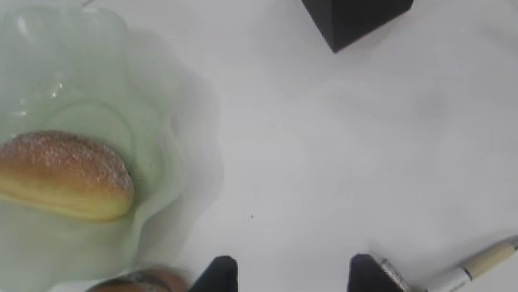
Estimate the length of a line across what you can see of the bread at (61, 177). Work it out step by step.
True span ≈ 5.7 cm
Opposite edges: (54, 211), (71, 134)
Span in pixels = sqrt((71 - 54)^2 + (211 - 134)^2) = 79 px
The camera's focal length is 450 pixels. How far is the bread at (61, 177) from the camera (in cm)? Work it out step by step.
Depth = focal length * true span / span in pixels = 450 * 5.7 / 79 = 32.5 cm
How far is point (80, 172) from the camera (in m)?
0.317
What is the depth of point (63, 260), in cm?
34.4
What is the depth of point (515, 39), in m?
0.347
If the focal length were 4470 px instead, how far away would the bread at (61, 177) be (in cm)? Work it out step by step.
Depth = focal length * true span / span in pixels = 4470 * 5.7 / 79 = 322.5 cm
